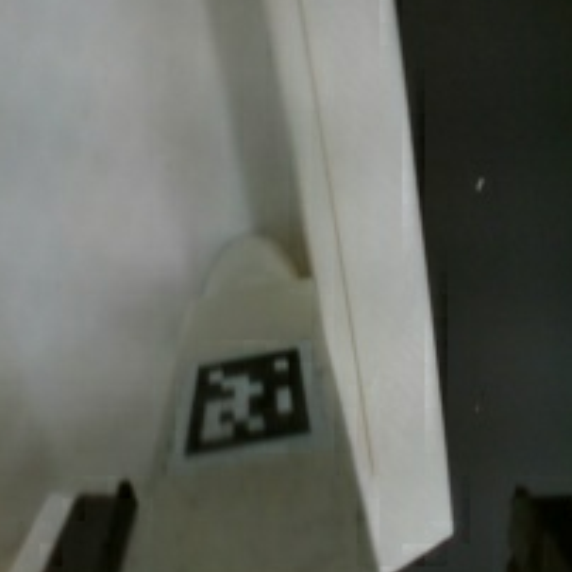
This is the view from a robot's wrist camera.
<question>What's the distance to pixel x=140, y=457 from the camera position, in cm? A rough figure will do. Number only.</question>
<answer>15</answer>
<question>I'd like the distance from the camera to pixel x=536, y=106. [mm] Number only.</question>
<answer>139</answer>
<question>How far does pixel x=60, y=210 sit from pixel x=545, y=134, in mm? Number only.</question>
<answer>148</answer>
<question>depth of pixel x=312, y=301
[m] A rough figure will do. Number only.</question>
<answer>0.09</answer>
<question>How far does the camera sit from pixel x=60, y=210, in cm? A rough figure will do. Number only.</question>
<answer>13</answer>
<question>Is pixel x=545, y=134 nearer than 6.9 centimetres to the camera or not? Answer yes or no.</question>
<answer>No</answer>
